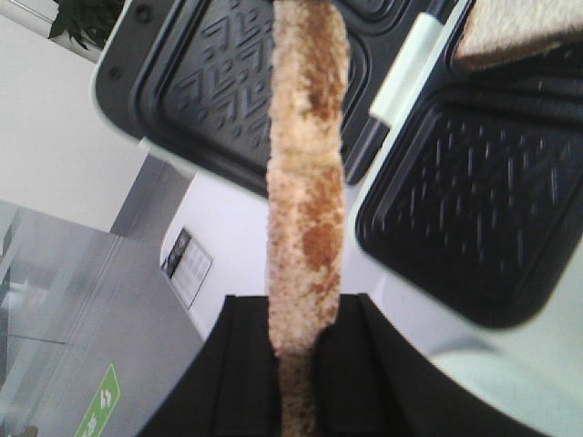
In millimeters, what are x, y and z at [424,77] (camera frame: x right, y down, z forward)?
(95, -91, 314)

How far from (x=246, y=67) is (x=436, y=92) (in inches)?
5.02

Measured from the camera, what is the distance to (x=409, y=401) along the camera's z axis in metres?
0.080

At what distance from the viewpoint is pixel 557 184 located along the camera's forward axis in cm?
22.3

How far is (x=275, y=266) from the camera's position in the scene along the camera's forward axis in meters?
0.098

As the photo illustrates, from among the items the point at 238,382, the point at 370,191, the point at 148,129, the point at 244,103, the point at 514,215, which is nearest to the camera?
the point at 238,382

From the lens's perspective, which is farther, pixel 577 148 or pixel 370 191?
pixel 370 191

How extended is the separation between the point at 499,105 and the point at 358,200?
0.109m

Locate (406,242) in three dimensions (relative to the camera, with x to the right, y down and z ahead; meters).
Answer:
(0.074, 0.022, 0.280)

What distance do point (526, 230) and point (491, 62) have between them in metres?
0.106

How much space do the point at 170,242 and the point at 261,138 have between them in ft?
1.437

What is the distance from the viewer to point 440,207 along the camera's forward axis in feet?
0.895

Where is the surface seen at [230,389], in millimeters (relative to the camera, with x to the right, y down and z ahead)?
(-11, 35, 87)

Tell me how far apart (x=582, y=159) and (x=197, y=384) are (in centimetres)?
21.2

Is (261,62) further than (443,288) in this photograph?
Yes

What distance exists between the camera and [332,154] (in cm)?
9.2

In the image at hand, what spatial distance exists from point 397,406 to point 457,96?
0.817ft

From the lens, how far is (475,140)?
0.888 ft

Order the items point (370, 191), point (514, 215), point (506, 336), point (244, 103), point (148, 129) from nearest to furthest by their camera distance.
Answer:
point (506, 336), point (514, 215), point (148, 129), point (244, 103), point (370, 191)

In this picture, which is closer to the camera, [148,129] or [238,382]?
[238,382]

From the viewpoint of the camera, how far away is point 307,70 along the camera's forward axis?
89mm

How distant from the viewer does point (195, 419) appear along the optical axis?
80 millimetres

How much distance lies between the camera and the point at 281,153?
0.093m
